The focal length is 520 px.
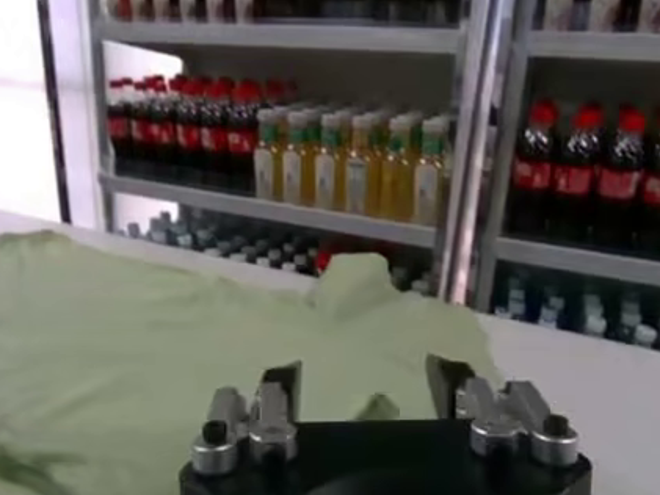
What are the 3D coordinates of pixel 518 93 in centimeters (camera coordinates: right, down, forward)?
(32.2, -26.4, 87.9)

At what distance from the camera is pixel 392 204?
3.361 ft

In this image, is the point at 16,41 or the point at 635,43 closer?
the point at 635,43

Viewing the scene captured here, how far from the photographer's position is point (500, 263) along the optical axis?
3.745ft

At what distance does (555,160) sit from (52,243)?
777 millimetres

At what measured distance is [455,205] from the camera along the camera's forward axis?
85.3cm

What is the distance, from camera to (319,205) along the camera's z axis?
1087mm

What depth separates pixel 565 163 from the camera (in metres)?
0.87

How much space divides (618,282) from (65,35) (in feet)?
7.01

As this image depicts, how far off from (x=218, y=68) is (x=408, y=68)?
56.9cm

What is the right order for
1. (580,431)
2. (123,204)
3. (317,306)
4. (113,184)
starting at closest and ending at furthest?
(580,431) → (317,306) → (113,184) → (123,204)

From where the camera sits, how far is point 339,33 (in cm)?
97.9

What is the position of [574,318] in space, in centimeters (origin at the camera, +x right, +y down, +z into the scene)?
(48.0, 14.0, 99.0)

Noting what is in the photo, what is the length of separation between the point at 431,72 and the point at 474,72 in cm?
46.0

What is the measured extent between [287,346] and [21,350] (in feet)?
0.62

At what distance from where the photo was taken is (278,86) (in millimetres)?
1229

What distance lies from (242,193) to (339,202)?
23.5 centimetres

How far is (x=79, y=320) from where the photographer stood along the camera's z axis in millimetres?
427

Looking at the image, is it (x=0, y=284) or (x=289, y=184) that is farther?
(x=289, y=184)

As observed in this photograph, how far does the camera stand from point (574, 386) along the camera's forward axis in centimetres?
35.4

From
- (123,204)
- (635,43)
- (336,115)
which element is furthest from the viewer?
(123,204)

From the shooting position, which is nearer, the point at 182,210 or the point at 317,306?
the point at 317,306

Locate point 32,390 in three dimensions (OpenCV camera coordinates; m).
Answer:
(-0.186, 0.090, 0.329)
